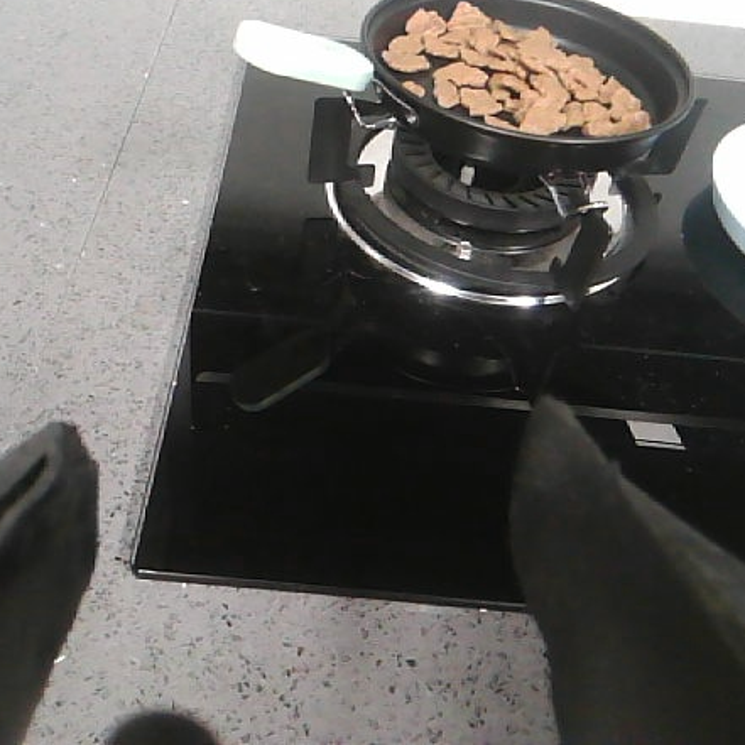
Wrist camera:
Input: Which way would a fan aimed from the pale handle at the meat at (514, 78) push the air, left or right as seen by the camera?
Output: Right
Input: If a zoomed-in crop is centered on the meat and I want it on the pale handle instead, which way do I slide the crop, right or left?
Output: Left
